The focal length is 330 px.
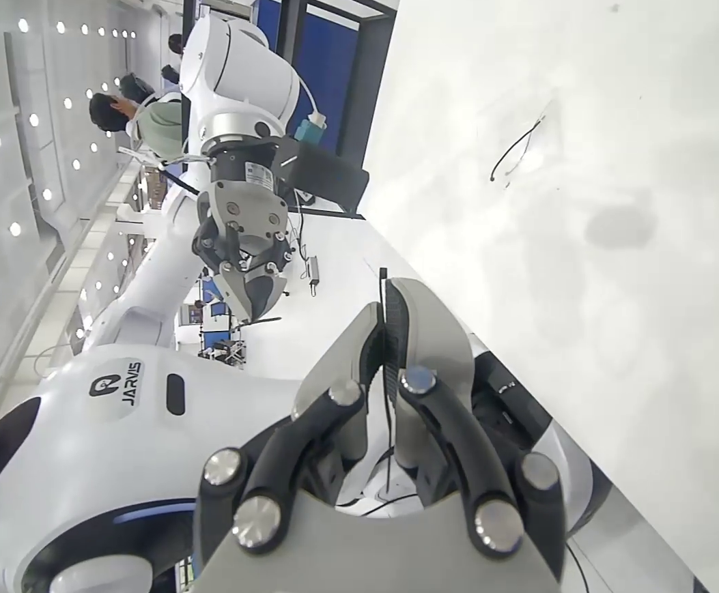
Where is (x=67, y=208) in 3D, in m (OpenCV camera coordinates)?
(-4.570, -1.388, 5.070)

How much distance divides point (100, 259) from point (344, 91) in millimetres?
5332

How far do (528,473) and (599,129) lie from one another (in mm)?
391

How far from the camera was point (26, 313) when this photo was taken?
4.363m

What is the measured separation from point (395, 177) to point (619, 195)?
0.433 m

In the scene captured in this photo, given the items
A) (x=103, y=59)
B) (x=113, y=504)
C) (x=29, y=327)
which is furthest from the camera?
(x=103, y=59)

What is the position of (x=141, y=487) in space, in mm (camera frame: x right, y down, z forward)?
(-228, 202, 335)

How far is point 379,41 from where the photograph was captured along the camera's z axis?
1.277 metres

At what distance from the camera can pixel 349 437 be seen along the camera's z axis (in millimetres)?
82

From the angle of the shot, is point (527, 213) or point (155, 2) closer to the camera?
point (527, 213)

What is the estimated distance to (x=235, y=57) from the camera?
291 mm

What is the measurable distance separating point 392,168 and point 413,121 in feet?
0.323

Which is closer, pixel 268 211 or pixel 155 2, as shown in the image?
pixel 268 211

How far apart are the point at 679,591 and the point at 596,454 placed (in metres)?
0.829

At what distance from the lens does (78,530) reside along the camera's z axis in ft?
0.987

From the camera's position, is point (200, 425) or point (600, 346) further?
point (200, 425)

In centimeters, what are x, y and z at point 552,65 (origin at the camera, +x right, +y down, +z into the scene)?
(22.6, -26.9, 36.2)

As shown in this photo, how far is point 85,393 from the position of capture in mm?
372

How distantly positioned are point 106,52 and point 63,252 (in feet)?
10.564

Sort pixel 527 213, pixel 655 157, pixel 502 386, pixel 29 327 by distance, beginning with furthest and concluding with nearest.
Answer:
pixel 29 327
pixel 502 386
pixel 527 213
pixel 655 157

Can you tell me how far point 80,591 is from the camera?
282mm

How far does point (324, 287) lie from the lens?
2.830 metres

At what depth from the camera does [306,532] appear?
58 millimetres
